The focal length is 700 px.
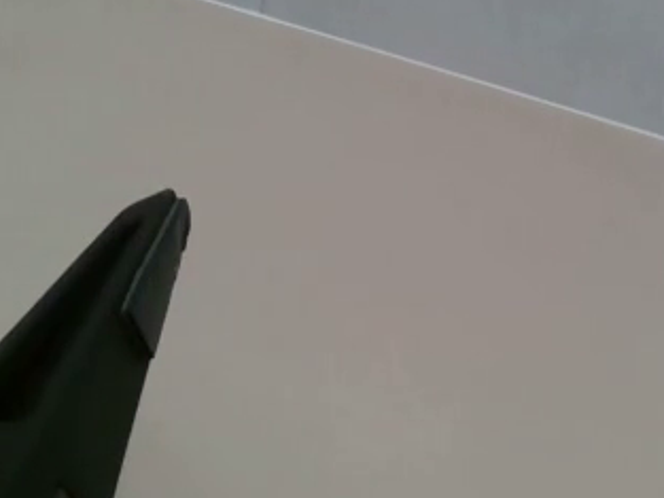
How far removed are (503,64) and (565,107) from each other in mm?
98

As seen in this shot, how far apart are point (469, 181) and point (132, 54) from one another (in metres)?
0.259

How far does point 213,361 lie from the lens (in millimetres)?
346

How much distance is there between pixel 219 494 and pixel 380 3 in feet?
1.616

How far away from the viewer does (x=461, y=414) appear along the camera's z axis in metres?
0.343

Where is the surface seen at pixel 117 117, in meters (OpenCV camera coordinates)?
(-0.137, -0.085, 0.459)

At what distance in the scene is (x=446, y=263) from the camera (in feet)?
1.348

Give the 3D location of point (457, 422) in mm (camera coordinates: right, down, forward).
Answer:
(62, 86, 340)

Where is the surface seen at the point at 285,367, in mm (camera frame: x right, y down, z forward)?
(-22, 59, 350)

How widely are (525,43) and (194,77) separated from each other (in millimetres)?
325

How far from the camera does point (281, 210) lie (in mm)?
422

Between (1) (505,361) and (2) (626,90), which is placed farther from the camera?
(2) (626,90)

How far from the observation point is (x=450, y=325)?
0.380m

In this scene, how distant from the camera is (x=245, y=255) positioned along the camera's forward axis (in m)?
0.395

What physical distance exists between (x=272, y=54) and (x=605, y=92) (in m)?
0.332

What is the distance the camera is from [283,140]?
0.467m

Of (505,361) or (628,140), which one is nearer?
(505,361)

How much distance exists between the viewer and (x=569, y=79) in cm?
64.6

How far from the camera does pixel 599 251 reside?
438mm

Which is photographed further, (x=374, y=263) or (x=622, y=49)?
(x=622, y=49)

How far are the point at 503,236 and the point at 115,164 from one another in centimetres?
24.3
